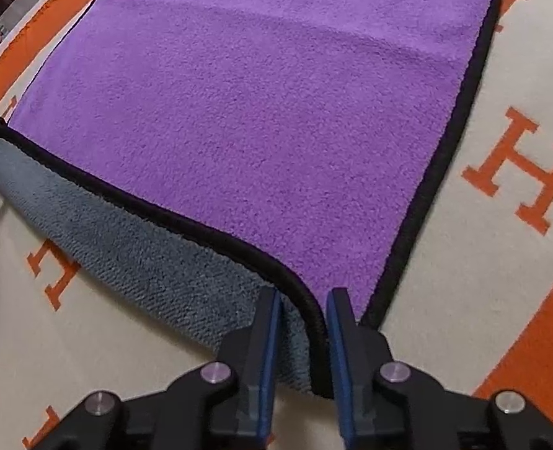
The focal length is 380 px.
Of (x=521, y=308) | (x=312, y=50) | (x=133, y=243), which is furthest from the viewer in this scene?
(x=312, y=50)

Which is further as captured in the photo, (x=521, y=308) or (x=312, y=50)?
(x=312, y=50)

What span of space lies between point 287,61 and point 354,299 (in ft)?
0.387

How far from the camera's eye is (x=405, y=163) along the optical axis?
0.482ft

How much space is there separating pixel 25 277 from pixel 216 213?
136 millimetres

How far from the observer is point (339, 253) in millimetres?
145

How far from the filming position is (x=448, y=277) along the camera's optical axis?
13.4 cm

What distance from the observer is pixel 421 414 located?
0.209ft

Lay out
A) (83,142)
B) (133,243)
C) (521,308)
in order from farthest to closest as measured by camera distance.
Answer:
(83,142) > (133,243) > (521,308)

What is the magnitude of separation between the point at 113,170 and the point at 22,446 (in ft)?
0.596

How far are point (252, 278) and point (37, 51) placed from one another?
298 mm

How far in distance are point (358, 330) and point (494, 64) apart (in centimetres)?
14.5

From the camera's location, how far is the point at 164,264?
144mm

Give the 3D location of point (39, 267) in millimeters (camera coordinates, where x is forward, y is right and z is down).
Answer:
(191, -139, 27)

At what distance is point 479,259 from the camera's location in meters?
0.132

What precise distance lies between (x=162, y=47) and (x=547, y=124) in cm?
21.4

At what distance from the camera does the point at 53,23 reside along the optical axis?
0.887 ft

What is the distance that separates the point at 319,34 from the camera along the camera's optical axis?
17.6cm

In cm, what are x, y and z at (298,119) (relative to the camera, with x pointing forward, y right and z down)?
(16.6, 1.0, -4.7)

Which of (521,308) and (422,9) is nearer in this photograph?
(521,308)

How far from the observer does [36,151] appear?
187 mm

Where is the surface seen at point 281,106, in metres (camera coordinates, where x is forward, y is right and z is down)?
(0.170, 0.002, -0.055)

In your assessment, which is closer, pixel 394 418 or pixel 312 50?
pixel 394 418
